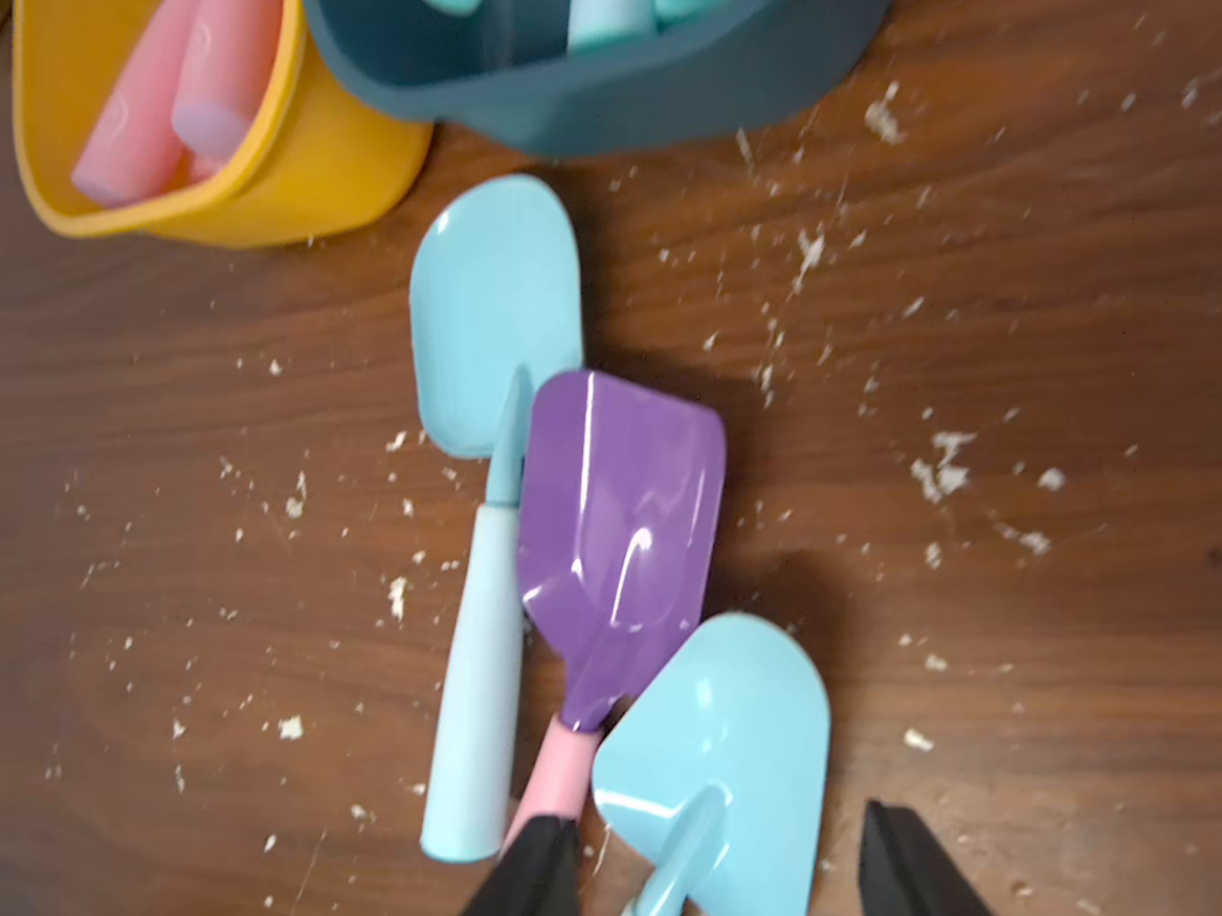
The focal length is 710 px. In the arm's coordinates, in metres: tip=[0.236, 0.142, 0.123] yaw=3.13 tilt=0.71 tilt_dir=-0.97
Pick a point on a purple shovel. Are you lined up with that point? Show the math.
Purple shovel: pixel (624, 461)
Spot straight below the gripper: (887, 691)
Offset right in the image: about -0.072 m
Offset up in the image: about 0.059 m
Image right, in the arm's axes = (cos(yaw), sin(yaw)) = (cos(3.13), sin(3.13)) = (-1.000, 0.012)
Image up, in the arm's axes = (-sin(yaw), cos(yaw)) = (-0.012, -1.000)
Move = offset right * image right + offset up * image up = -0.072 * (-1.000, 0.012) + 0.059 * (-0.012, -1.000) = (0.071, -0.060) m
Target = tip + move = (0.236, 0.142) + (0.071, -0.060) = (0.307, 0.082) m
Distance to move = sqrt(0.071^2 + (-0.060)^2) = 0.093 m
Lined up (within 0.02 m)? 0.093 >= 0.02, so no
